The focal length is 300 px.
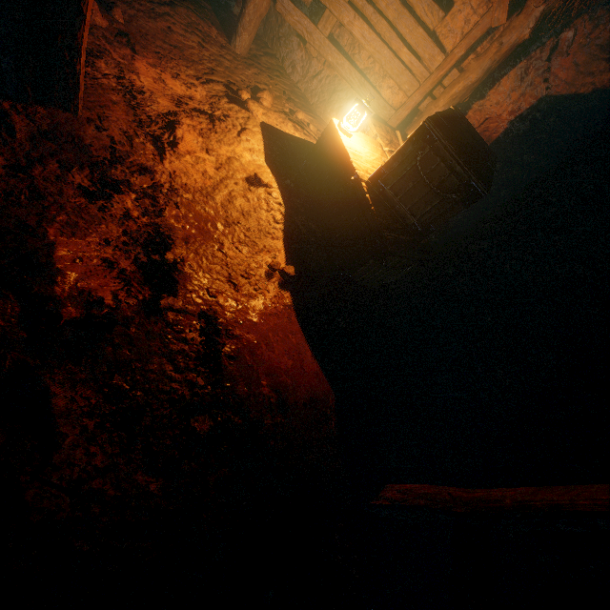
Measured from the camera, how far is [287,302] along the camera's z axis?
3488mm

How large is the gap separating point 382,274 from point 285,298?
1.41m

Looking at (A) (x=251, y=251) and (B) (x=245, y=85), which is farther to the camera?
(B) (x=245, y=85)

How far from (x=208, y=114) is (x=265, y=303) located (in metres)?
2.79

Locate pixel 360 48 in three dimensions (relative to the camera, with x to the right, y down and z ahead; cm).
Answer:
(100, -462, 548)

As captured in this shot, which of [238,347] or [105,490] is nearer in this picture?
[105,490]

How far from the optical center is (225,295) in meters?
3.02

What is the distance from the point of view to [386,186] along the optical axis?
354 cm

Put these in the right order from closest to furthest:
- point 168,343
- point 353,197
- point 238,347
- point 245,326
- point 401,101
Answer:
point 168,343, point 238,347, point 245,326, point 353,197, point 401,101

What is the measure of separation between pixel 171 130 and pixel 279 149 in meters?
1.54

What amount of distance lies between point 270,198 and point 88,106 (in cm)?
199

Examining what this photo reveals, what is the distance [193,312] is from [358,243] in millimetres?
2058

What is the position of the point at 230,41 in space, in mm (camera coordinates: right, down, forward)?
(-1329, -4681, 5418)

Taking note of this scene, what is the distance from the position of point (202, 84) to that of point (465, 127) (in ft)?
12.3

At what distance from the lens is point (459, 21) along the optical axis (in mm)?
4738

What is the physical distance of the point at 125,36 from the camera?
3.85m

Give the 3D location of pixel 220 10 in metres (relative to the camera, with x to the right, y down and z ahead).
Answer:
(-1.60, -5.57, 5.77)

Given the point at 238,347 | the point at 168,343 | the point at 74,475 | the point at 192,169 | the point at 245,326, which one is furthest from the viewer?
the point at 192,169

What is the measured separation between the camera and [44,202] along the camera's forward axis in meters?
2.36

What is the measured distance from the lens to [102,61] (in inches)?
137

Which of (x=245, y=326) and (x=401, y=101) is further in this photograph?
(x=401, y=101)

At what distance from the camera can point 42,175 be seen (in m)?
2.50

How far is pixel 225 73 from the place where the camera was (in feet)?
16.2
